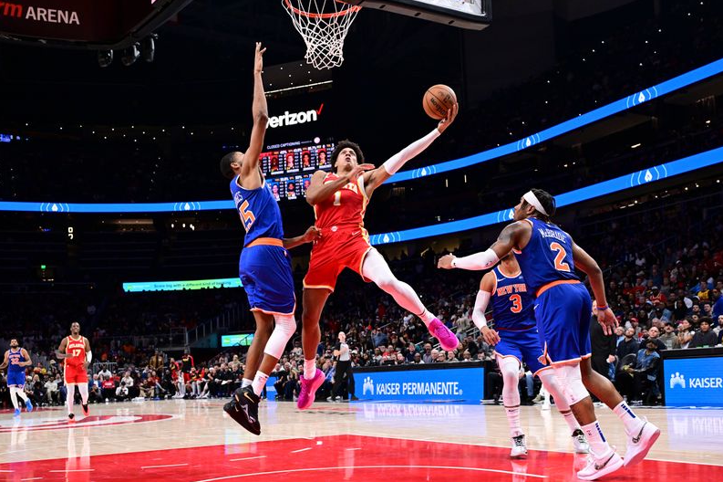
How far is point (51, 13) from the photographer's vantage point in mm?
5072

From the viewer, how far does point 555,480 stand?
16.9ft

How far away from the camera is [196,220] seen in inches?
1576

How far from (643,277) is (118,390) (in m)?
17.4

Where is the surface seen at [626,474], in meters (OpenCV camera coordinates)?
(1.89, 1.66, 5.40)

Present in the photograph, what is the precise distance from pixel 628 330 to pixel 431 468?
9057mm

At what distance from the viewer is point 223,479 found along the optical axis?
5469 millimetres

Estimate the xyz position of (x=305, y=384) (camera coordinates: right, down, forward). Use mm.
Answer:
(-470, 1212, 6391)

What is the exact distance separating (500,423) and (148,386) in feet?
64.5

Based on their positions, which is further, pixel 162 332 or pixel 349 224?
pixel 162 332

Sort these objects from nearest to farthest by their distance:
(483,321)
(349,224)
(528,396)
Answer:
(349,224)
(483,321)
(528,396)

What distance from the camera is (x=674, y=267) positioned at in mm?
20771

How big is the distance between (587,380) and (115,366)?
2677 cm

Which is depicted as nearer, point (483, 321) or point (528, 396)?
point (483, 321)

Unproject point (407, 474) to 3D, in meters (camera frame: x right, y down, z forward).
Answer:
(0.34, 1.72, 5.58)

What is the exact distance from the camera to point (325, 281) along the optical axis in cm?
610

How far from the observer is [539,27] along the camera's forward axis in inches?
1281

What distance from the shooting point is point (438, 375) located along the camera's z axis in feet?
54.7

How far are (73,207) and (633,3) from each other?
2624cm

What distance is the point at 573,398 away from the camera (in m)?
5.49

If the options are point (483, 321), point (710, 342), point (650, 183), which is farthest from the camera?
point (650, 183)

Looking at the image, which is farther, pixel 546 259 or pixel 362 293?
pixel 362 293

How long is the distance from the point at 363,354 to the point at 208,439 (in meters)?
12.2
